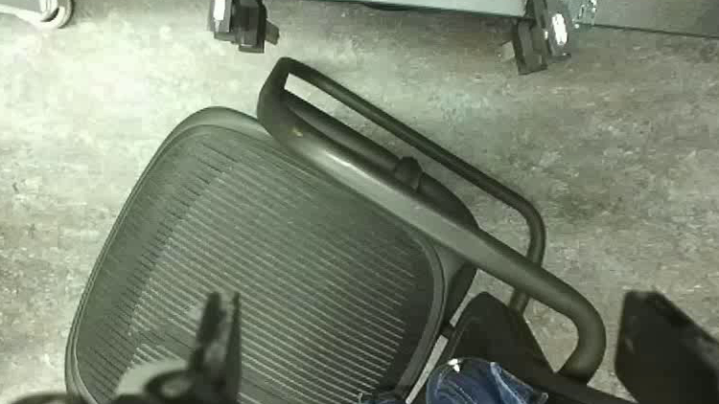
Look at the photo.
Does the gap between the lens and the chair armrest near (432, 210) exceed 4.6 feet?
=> no
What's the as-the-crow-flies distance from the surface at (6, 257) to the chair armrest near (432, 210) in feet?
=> 3.6
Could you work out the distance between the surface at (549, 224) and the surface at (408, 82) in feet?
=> 1.2
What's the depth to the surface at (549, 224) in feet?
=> 4.2
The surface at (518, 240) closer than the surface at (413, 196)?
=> no
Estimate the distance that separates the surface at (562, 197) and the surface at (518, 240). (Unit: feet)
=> 0.4
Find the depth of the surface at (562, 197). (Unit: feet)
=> 4.2
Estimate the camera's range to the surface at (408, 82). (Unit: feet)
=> 4.1
